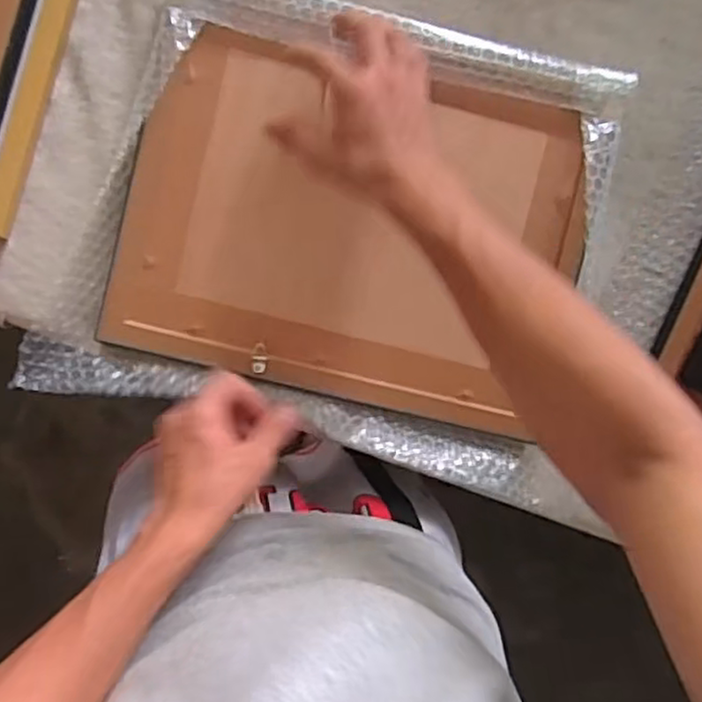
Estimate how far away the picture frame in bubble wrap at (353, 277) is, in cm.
55.5
